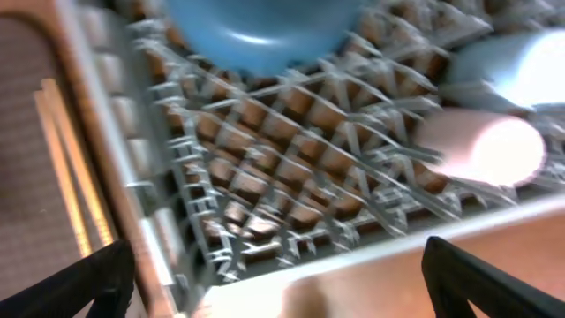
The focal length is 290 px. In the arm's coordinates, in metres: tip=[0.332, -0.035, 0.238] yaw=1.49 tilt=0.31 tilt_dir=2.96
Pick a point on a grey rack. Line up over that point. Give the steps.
Grey rack: at (290, 176)
Where the gripper would land: (274, 163)
Error right in the image: about 0.020 m
Error up in the image: about -0.016 m
Image right, in the arm's axes = (cos(yaw), sin(yaw)) = (cos(1.49), sin(1.49)) = (0.081, 0.997)
Image up, in the arm's axes = (-sin(yaw), cos(yaw)) = (-0.997, 0.081)
Move = error right * image right + error up * image up = 0.020 * (0.081, 0.997) + (-0.016) * (-0.997, 0.081) = (0.018, 0.019) m
Target = tip + move = (0.332, -0.035) + (0.018, 0.019) = (0.350, -0.016) m
Distance to move = sqrt(0.018^2 + 0.019^2) = 0.026 m
Lined up before moving (within 0.02 m)? 0.026 >= 0.02, so no
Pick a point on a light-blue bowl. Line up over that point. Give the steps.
Light-blue bowl: at (521, 71)
Where the gripper would land: (274, 163)
Error right in the image: about 0.200 m
Error up in the image: about 0.088 m
Image right, in the arm's axes = (cos(yaw), sin(yaw)) = (cos(1.49), sin(1.49)) = (0.081, 0.997)
Image up, in the arm's axes = (-sin(yaw), cos(yaw)) = (-0.997, 0.081)
Move = error right * image right + error up * image up = 0.200 * (0.081, 0.997) + 0.088 * (-0.997, 0.081) = (-0.072, 0.207) m
Target = tip + move = (0.332, -0.035) + (-0.072, 0.207) = (0.260, 0.172) m
Distance to move = sqrt((-0.072)^2 + 0.207^2) = 0.219 m
Lined up before moving (within 0.02 m)? 0.219 >= 0.02, so no
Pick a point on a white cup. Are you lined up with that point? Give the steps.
White cup: at (485, 145)
Where the gripper would land: (274, 163)
Error right in the image: about 0.175 m
Error up in the image: about 0.028 m
Image right, in the arm's axes = (cos(yaw), sin(yaw)) = (cos(1.49), sin(1.49)) = (0.081, 0.997)
Image up, in the arm's axes = (-sin(yaw), cos(yaw)) = (-0.997, 0.081)
Move = error right * image right + error up * image up = 0.175 * (0.081, 0.997) + 0.028 * (-0.997, 0.081) = (-0.014, 0.177) m
Target = tip + move = (0.332, -0.035) + (-0.014, 0.177) = (0.318, 0.142) m
Distance to move = sqrt((-0.014)^2 + 0.177^2) = 0.178 m
Lined up (within 0.02 m)? 0.178 >= 0.02, so no
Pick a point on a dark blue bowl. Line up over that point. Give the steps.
Dark blue bowl: at (256, 26)
Where the gripper would land: (274, 163)
Error right in the image: about -0.014 m
Error up in the image: about 0.123 m
Image right, in the arm's axes = (cos(yaw), sin(yaw)) = (cos(1.49), sin(1.49)) = (0.081, 0.997)
Image up, in the arm's axes = (-sin(yaw), cos(yaw)) = (-0.997, 0.081)
Move = error right * image right + error up * image up = -0.014 * (0.081, 0.997) + 0.123 * (-0.997, 0.081) = (-0.124, -0.004) m
Target = tip + move = (0.332, -0.035) + (-0.124, -0.004) = (0.208, -0.039) m
Distance to move = sqrt((-0.124)^2 + (-0.004)^2) = 0.124 m
Lined up before moving (within 0.02 m)? 0.124 >= 0.02, so no
